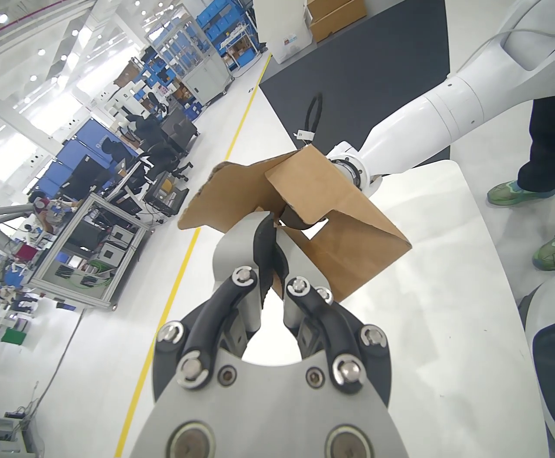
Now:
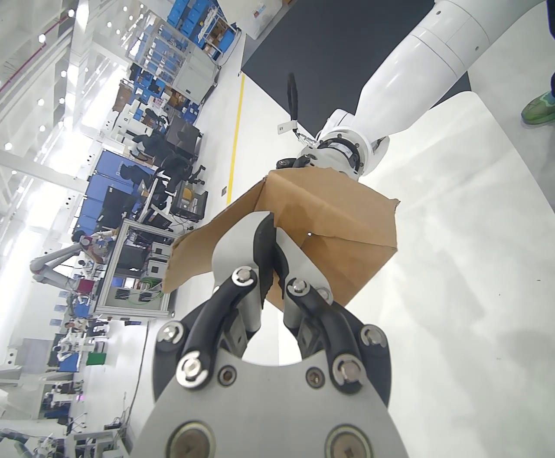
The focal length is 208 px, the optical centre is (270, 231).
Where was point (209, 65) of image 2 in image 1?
[224, 73]
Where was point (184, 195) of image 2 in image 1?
[163, 186]
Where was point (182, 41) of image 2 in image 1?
[204, 43]
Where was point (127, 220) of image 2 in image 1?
[94, 194]
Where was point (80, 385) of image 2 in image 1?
out of view
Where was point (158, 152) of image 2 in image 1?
[148, 137]
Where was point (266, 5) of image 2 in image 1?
[298, 38]
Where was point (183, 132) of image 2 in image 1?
[180, 125]
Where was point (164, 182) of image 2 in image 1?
[146, 168]
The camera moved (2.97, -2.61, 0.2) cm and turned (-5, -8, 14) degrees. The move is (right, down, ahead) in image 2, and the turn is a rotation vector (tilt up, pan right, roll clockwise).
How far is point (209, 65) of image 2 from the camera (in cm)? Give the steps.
Match in image 1: (224, 73)
Lens distortion: too large to triangulate
Depth by eye ≈ 507.6 cm
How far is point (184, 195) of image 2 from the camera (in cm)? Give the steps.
Match in image 1: (163, 186)
Lens distortion: small
Corrected for the turn = (163, 186) rotated by (5, 8, -14) degrees = (187, 193)
Parallax in x = 187 - 184 = 3 px, too small to triangulate
Depth by eye ≈ 298.3 cm
